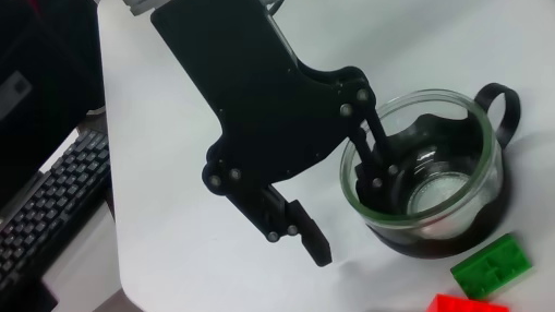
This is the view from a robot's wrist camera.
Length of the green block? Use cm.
3.1
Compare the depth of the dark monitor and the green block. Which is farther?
dark monitor
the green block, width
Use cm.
1.7
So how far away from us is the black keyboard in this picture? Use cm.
80.1
